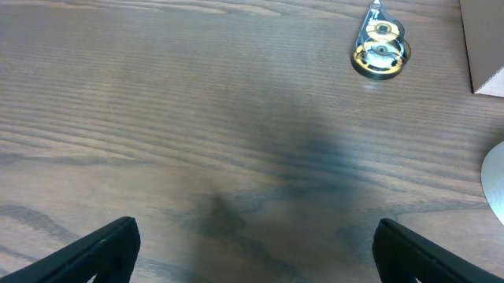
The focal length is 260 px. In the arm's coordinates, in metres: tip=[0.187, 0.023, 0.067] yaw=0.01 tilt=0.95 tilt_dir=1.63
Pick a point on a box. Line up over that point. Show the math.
Box: at (483, 56)
Where the gripper would land: (260, 252)
Error right in the image: about 0.181 m
Error up in the image: about 0.142 m
Image right, in the arm's axes = (cos(yaw), sin(yaw)) = (cos(0.01), sin(0.01)) = (1.000, 0.010)
Image up, in the arm's axes = (-sin(yaw), cos(yaw)) = (-0.010, 1.000)
Move = error right * image right + error up * image up = 0.181 * (1.000, 0.010) + 0.142 * (-0.010, 1.000) = (0.180, 0.144) m
Goal = tip + move = (0.187, 0.023) + (0.180, 0.144) = (0.367, 0.167) m
Distance to move = sqrt(0.180^2 + 0.144^2) = 0.231 m
Lined up before moving (within 0.02 m)? 0.231 >= 0.02, so no
